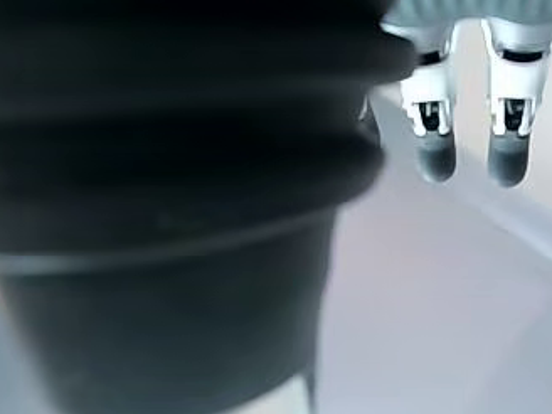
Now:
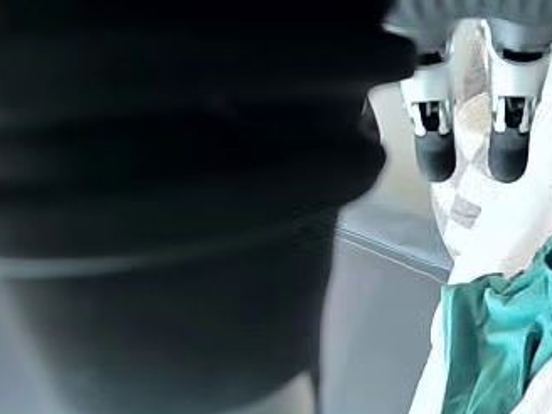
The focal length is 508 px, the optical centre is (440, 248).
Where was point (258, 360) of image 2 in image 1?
on the gripper
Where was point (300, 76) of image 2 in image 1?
on the gripper
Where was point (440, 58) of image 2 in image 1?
on the gripper
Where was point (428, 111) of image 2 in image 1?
on the gripper
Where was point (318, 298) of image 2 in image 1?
on the gripper
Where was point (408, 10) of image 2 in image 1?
on the gripper
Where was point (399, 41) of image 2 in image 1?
on the gripper
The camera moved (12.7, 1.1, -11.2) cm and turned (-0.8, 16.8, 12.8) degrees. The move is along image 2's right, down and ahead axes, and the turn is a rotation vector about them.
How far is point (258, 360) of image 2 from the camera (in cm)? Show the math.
In image 1: it moves with the camera, so can't triangulate
Depth ≈ 6.4 cm
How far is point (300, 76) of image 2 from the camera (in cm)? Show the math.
In image 1: it moves with the camera, so can't triangulate
Depth ≈ 5.6 cm
